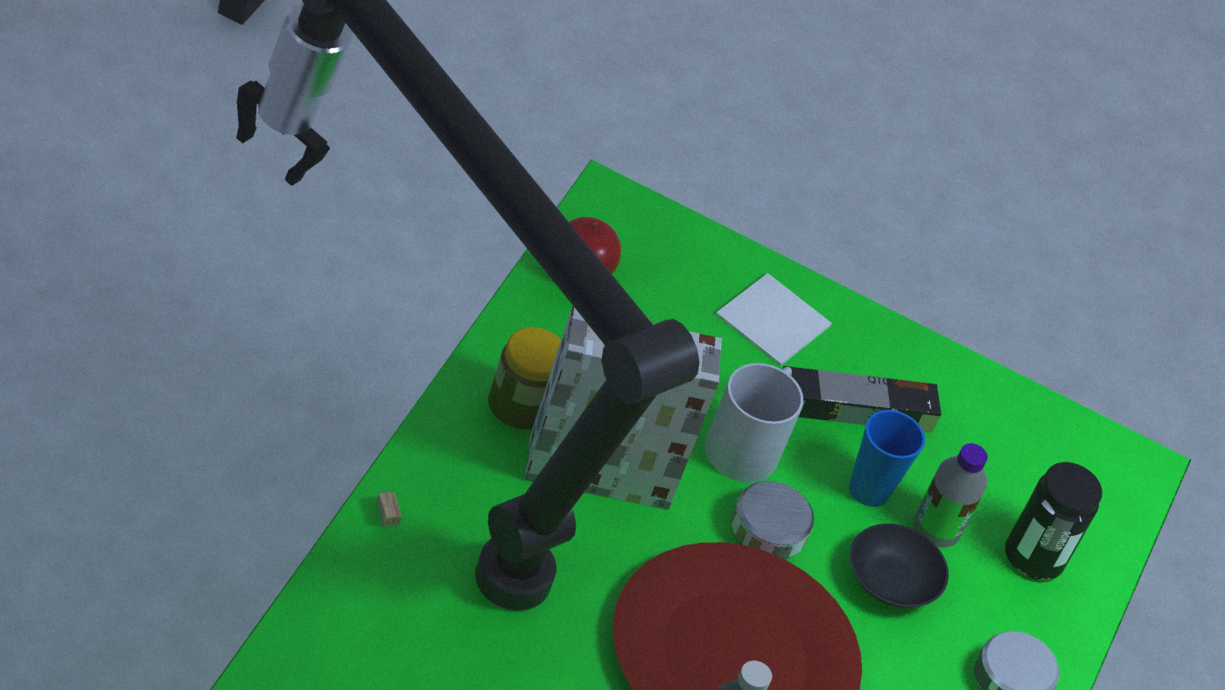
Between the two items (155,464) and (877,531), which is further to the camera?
(155,464)

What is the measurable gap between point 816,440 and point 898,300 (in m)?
1.470

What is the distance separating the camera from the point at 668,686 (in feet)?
9.896

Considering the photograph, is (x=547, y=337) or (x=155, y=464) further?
(x=155, y=464)

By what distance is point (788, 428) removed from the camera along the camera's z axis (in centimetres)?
318.0

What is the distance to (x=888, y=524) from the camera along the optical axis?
126.03 inches

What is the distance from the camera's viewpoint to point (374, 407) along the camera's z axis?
4.345 meters

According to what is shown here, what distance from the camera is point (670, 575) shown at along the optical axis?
3.106 m

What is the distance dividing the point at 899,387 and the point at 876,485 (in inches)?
6.19

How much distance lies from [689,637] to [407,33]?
2.245ft

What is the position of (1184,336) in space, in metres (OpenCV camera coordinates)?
(0.931, -0.014, 4.831)

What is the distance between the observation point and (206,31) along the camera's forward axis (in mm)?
4776

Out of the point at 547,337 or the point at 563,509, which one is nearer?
the point at 563,509

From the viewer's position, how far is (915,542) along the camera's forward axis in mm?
3204

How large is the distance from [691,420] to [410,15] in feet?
6.527

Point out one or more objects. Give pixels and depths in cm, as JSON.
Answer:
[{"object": "box", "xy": [864, 397], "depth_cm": 330.5}, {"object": "cup", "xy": [885, 456], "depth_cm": 317.2}]

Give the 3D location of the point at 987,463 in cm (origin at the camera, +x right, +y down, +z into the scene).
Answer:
(42.0, 13.3, 332.9)

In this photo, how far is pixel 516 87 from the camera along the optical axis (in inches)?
191.22
